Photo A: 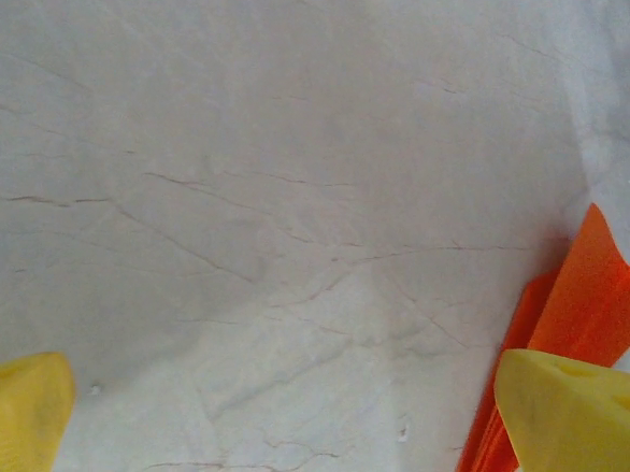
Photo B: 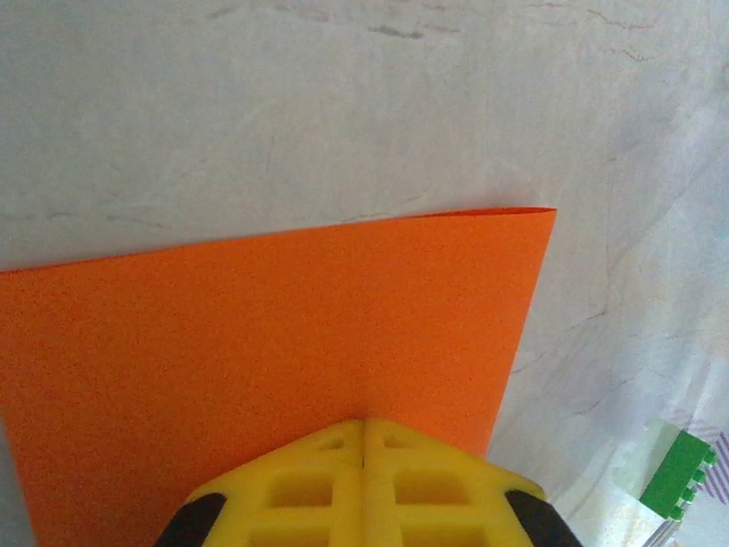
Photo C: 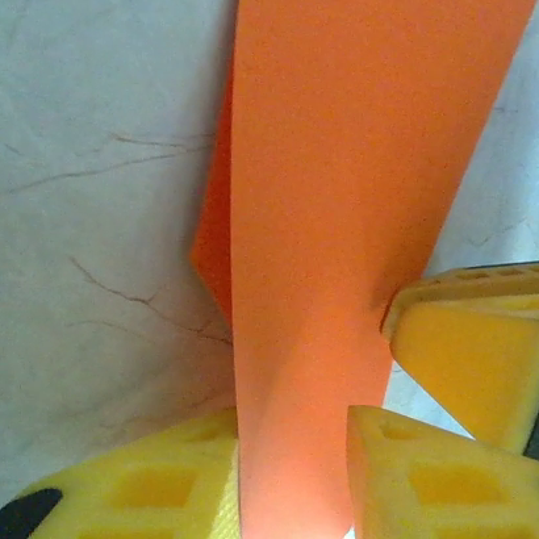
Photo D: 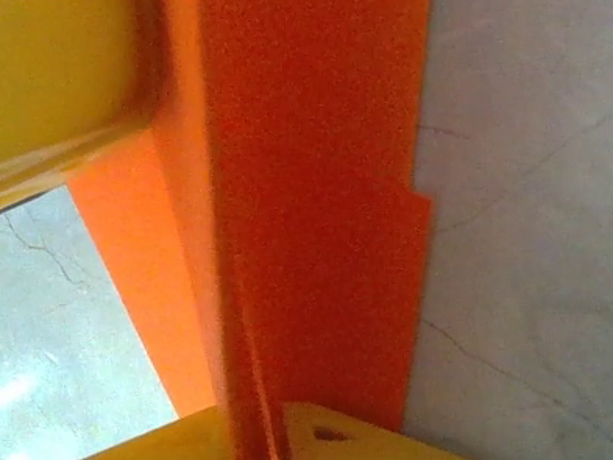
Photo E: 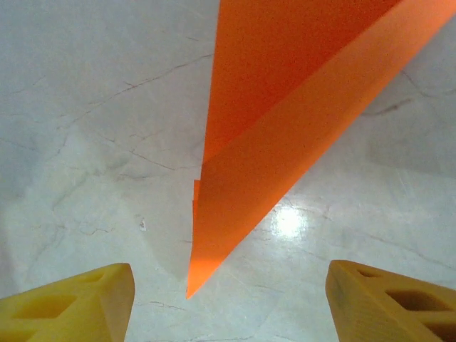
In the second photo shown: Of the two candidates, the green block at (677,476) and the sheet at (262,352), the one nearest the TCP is the sheet.
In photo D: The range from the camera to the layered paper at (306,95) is 7 cm.
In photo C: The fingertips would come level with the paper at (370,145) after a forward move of 4 cm.
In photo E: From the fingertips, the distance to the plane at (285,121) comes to 7 cm.
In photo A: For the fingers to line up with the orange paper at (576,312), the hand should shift 18 cm to the right.
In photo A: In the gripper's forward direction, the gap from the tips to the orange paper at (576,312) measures 13 cm.
